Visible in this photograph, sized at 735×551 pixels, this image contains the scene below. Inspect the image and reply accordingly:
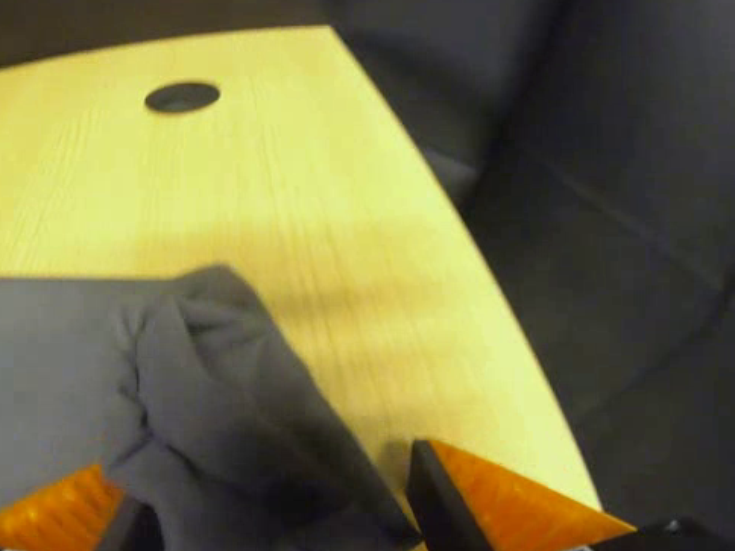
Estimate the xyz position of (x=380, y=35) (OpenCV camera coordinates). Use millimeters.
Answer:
(19, -236, 378)

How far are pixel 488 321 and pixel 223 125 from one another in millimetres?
187

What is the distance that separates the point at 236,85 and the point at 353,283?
7.71 inches

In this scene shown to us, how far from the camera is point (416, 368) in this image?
161 mm

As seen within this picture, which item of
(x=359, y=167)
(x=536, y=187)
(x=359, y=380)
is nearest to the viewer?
(x=359, y=380)

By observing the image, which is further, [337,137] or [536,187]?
[536,187]

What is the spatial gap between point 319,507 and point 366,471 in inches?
0.73

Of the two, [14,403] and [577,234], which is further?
[577,234]

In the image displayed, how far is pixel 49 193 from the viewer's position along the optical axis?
0.20 m

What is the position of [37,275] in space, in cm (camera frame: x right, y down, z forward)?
(-13.6, 0.2, 16.8)

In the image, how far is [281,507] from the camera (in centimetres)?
12.2

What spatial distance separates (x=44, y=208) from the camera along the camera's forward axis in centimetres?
19.5

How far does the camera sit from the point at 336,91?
11.54 inches

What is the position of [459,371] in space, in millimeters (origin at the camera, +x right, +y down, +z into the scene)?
(32, 37, 161)

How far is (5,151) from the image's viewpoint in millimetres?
226

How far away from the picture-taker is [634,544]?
0.251ft

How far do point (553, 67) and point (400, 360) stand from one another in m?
0.33

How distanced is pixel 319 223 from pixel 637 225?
26.4 cm

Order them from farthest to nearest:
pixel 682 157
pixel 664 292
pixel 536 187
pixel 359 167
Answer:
1. pixel 536 187
2. pixel 664 292
3. pixel 682 157
4. pixel 359 167

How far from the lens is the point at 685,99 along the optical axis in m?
0.27

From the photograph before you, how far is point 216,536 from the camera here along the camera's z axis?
0.368 feet

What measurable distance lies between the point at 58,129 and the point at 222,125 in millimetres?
108

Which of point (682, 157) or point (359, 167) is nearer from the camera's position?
point (359, 167)
